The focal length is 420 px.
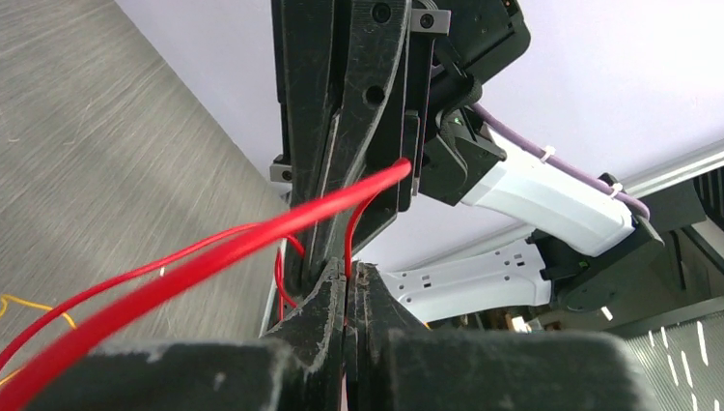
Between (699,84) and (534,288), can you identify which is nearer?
(534,288)

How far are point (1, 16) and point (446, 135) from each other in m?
0.421

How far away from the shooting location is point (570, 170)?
0.377 meters

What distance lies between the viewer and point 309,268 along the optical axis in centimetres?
14.6

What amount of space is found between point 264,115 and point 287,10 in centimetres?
52.8

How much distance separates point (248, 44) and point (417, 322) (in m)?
0.612

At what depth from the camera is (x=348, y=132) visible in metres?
0.163

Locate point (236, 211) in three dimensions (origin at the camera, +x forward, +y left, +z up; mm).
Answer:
(585, 176, -9)

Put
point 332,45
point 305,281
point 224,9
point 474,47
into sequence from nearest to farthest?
1. point 305,281
2. point 332,45
3. point 474,47
4. point 224,9

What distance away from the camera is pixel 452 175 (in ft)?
0.968

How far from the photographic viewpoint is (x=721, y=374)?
332.4 centimetres

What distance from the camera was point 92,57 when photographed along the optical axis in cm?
46.2

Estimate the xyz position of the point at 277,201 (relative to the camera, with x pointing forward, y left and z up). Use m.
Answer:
(0.704, 0.142, 0.006)

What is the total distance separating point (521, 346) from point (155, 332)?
16.62 inches

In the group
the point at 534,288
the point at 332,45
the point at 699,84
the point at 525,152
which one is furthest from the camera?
the point at 699,84

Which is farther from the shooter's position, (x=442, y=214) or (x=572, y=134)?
(x=442, y=214)

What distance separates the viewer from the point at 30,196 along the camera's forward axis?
33.6 centimetres

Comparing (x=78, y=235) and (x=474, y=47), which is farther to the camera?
(x=78, y=235)

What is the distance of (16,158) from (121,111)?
14.3 cm

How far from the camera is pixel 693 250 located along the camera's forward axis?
13.038 feet

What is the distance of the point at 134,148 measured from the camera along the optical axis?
0.462m

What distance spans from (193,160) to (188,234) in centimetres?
11.5

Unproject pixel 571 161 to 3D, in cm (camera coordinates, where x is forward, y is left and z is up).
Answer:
(70.3, -35.4, 7.4)
